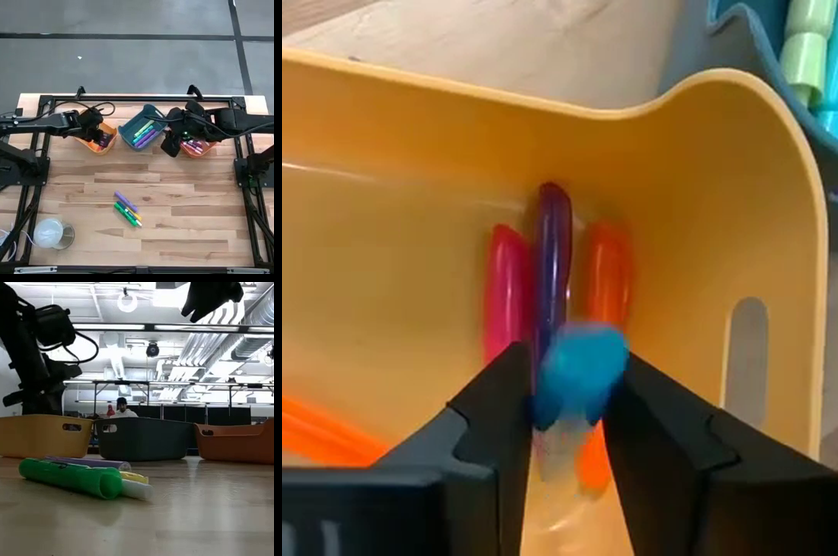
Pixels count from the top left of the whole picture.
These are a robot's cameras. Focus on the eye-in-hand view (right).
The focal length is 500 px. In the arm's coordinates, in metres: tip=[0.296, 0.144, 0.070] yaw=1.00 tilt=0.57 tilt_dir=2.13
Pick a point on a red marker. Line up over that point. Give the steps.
Red marker: at (505, 293)
Where the gripper would land: (508, 367)
Offset right in the picture ≈ -0.004 m
Offset up in the picture ≈ 0.023 m
Picture right, in the arm's axes = (cos(yaw), sin(yaw)) = (cos(1.00), sin(1.00)) = (0.540, 0.841)
Picture up, in the arm's axes = (-sin(yaw), cos(yaw)) = (-0.841, 0.540)
Move = offset right · picture right + offset up · picture up = -0.004 · (0.540, 0.841) + 0.023 · (-0.841, 0.540) = (-0.022, 0.009) m
Goal = tip + move = (0.296, 0.144) + (-0.022, 0.009) = (0.274, 0.153) m
Length of the move = √((-0.022)² + 0.009²) = 0.024 m
Lined up already (within 0.02 m)? 0.024 ≥ 0.02, so no
